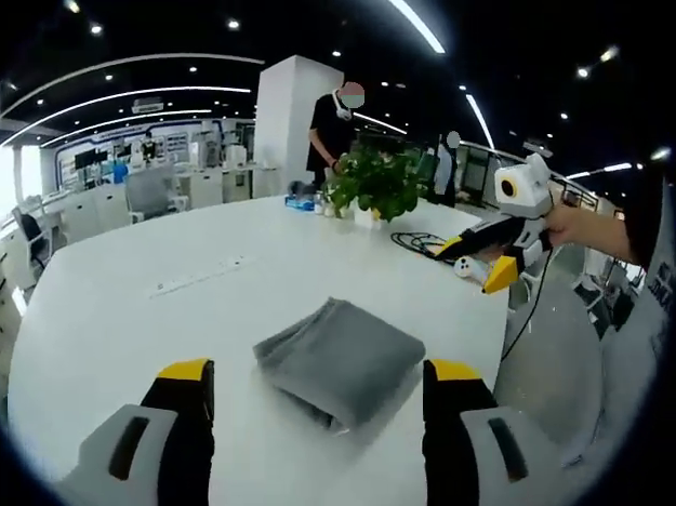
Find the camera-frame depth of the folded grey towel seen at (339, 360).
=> 26 centimetres
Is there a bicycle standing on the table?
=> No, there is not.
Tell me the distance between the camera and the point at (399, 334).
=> 31 centimetres
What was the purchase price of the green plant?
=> The price of the plant cannot be determined from the photo.
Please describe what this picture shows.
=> The picture shows a folded grey cloth on a white table between two gripper jaws with yellow tips, with a leafy green plant, a hand holding a similar device, and people in an office behind.
